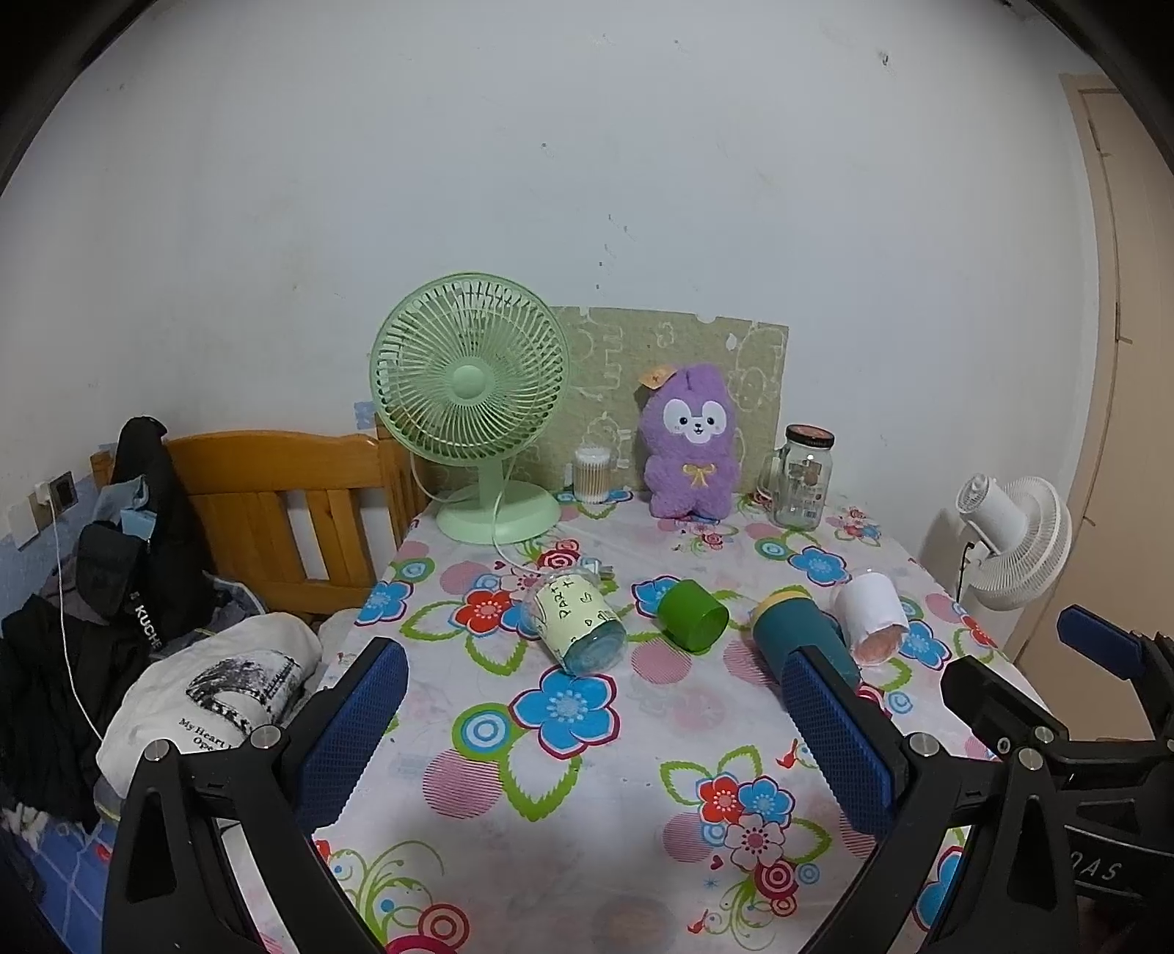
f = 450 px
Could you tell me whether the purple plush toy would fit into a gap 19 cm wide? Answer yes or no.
Yes.
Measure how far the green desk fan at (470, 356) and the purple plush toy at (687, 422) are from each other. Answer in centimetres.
31.3 cm.
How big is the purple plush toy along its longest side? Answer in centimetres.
21.0 cm.
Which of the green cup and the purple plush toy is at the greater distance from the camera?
The purple plush toy.
